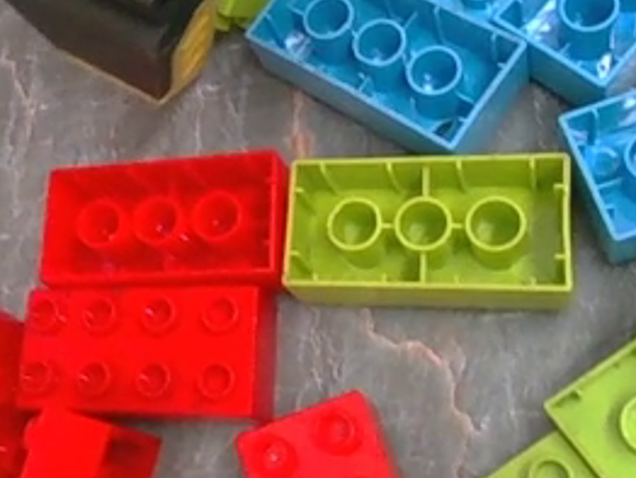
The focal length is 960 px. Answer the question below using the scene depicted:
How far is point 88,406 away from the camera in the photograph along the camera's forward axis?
232mm

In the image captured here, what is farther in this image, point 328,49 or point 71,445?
point 328,49

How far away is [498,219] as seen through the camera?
229 mm

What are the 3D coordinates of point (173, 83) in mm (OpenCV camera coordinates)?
(-35, -38, 231)

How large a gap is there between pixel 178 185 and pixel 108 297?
0.03 m

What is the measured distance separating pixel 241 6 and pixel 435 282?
89mm

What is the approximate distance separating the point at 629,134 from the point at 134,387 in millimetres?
129

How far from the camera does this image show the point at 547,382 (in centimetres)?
23.1

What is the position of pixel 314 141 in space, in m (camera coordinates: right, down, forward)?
(-0.002, -0.026, 0.262)

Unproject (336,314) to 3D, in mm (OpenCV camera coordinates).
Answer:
(4, 19, 246)

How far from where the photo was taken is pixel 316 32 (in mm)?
254

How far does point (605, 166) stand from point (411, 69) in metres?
0.05

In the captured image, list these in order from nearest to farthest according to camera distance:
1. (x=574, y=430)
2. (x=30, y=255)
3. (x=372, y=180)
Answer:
(x=574, y=430)
(x=372, y=180)
(x=30, y=255)

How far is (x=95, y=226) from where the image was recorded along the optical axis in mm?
247

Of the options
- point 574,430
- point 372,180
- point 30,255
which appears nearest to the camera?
point 574,430

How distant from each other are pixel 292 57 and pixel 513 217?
68 mm

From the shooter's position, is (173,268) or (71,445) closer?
(71,445)

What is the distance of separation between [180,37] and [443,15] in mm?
70

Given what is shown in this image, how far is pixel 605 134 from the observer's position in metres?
0.23

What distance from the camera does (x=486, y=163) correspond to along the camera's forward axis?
0.741 ft

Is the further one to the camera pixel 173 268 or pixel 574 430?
pixel 173 268

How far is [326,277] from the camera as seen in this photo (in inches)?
9.42

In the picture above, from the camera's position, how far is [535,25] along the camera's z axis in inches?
9.59
